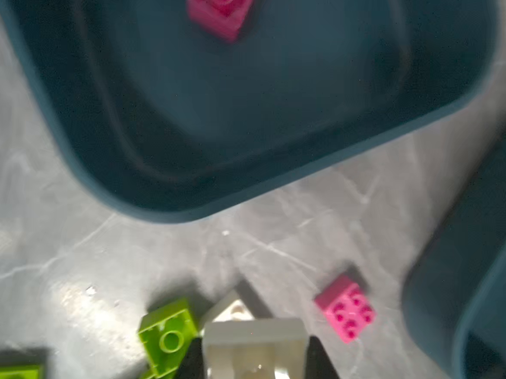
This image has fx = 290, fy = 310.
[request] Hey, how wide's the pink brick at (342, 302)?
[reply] approximately 3.1 centimeters
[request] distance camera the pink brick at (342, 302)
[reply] approximately 20.9 centimeters
